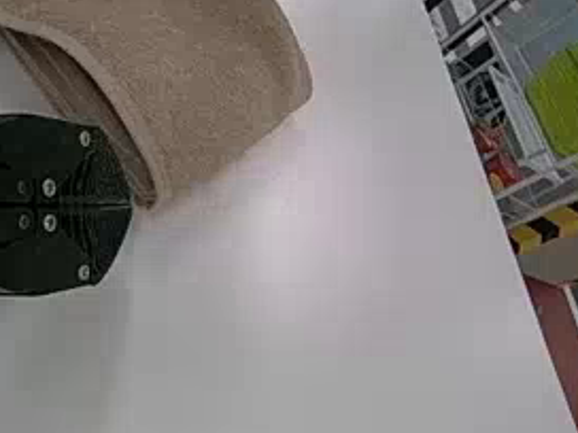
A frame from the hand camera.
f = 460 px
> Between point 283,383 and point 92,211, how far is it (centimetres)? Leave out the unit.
13.6
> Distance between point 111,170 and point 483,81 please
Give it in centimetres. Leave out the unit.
237.6
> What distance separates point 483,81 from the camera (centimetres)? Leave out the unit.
223.3
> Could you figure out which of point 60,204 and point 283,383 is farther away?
point 283,383
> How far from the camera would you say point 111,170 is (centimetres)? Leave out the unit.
18.6
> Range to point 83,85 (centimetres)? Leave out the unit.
23.6
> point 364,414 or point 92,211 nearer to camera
point 92,211
